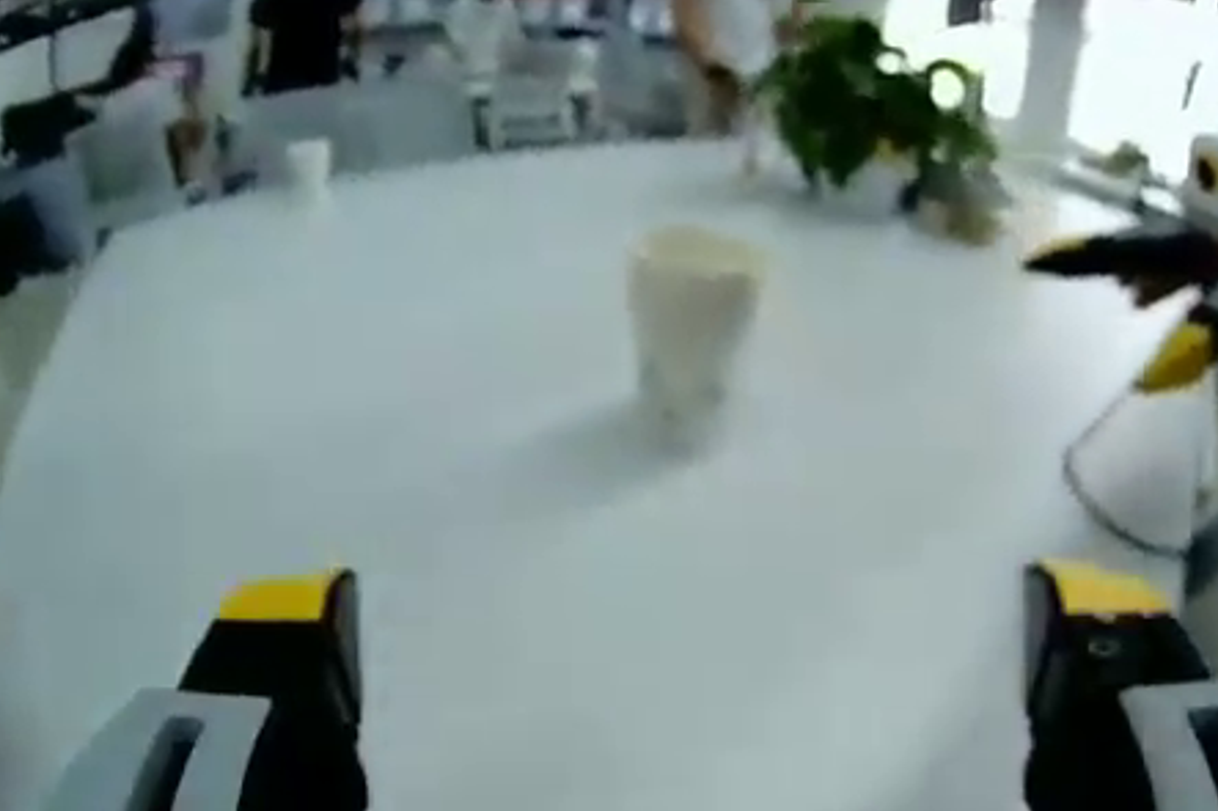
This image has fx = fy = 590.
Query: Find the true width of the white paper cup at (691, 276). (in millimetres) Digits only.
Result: 62
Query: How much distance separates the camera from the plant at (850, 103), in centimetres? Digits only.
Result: 76.4
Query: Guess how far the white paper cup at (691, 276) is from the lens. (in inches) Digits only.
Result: 11.7
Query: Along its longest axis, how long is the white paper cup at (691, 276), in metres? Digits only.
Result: 0.128
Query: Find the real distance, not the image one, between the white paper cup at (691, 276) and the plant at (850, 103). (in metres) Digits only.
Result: 0.600
